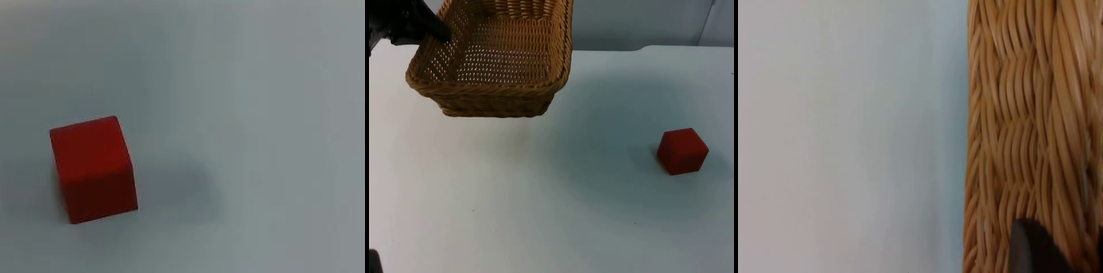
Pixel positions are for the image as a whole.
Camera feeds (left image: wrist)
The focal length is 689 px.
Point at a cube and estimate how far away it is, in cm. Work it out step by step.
Pixel: (93, 168)
Edge pixels: (83, 122), (104, 216)
Size in pixels = √((104 − 83)² + (216 − 122)²) = 96 px
Real size ≈ 6.8 cm
Distance = focal length × real size / size in pixels = 689 × 6.8 / 96 = 48.8 cm
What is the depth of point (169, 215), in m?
0.492
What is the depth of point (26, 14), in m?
0.661
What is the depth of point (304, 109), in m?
0.555
